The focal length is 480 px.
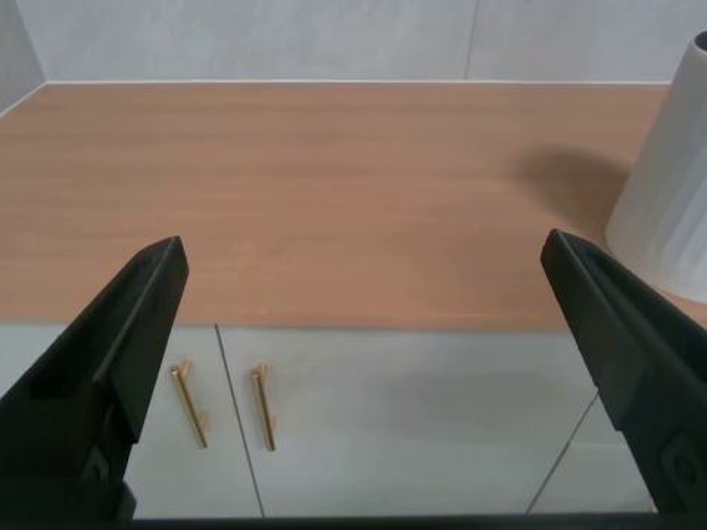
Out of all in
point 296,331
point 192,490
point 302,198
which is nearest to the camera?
point 296,331

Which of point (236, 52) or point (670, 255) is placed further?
point (236, 52)

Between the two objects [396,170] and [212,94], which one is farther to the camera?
[212,94]

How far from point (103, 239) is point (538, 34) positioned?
76.9 centimetres

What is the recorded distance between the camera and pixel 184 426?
0.544 m

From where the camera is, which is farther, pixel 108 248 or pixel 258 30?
pixel 258 30

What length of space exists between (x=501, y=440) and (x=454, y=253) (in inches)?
10.33

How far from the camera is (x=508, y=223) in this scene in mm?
533

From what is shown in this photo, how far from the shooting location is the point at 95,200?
545 mm

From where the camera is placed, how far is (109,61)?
32.74 inches

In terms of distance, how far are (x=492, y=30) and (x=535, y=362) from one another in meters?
0.615

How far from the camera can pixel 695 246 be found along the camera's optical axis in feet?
1.352

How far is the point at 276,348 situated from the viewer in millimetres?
440

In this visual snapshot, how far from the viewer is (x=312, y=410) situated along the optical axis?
0.523m

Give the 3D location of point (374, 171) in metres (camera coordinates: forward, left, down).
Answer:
(0.614, -0.025, -0.119)

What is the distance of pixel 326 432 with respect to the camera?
0.563 metres

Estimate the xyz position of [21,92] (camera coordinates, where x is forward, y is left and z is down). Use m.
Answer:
(0.788, 0.573, -0.299)

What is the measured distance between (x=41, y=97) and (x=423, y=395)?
80.4 cm

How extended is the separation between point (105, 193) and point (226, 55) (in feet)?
1.325

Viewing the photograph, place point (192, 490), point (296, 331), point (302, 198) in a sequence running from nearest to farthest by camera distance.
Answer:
point (296, 331) → point (302, 198) → point (192, 490)

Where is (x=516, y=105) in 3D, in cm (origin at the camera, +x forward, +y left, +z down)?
(80.5, -26.8, -26.5)

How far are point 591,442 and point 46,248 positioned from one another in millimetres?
669

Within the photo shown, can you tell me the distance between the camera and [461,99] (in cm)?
81.9
